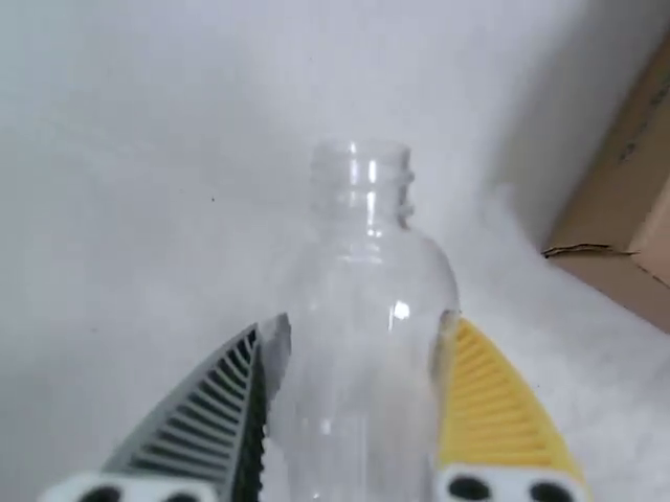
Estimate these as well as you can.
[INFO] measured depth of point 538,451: 0.107 m.
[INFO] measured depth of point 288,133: 0.196 m.
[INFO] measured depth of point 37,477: 0.180 m.
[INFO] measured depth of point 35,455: 0.181 m.
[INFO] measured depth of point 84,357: 0.185 m.
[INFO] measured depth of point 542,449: 0.108 m.
